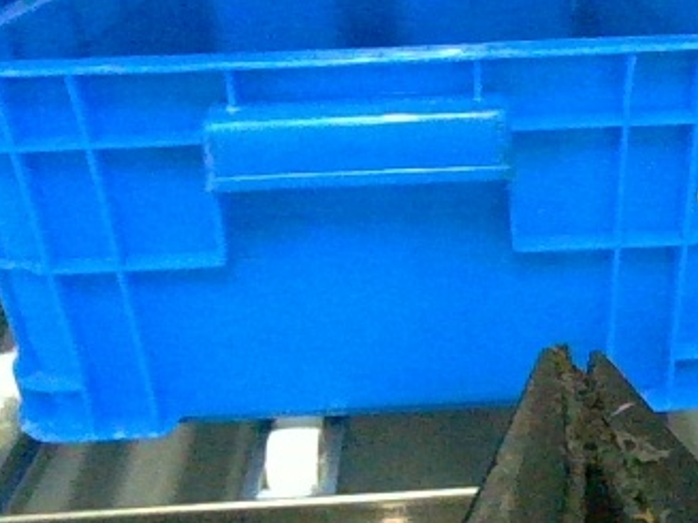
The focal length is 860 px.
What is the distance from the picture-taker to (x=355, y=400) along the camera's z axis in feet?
1.162

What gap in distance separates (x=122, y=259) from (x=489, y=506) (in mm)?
270

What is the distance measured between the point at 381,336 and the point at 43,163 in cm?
13.6

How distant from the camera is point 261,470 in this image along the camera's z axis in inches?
14.47

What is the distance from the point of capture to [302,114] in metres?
0.285

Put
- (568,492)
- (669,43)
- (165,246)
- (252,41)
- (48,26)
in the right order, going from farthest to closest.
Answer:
1. (252,41)
2. (48,26)
3. (165,246)
4. (669,43)
5. (568,492)

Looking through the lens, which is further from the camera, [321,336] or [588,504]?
[321,336]

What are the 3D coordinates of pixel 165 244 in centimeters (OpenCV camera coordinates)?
(-6.6, -0.6, 32.3)

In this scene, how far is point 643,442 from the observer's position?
0.257 ft

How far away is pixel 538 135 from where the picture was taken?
289 millimetres

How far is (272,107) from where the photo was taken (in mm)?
291

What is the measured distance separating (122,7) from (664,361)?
363 millimetres

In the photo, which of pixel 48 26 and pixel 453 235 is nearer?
pixel 453 235

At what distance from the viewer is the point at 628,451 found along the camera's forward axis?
77 millimetres

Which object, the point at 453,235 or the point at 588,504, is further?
the point at 453,235

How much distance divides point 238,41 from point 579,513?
0.672 m

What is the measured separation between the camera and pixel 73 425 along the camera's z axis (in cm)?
36.7

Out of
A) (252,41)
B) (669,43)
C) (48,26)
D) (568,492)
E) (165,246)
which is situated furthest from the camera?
(252,41)

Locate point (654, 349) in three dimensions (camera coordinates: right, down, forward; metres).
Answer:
(0.122, 0.035, 0.329)

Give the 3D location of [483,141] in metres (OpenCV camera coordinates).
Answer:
(0.045, -0.040, 0.281)

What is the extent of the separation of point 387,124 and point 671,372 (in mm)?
154

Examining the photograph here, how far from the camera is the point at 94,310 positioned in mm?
340

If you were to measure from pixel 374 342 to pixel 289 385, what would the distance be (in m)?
0.041
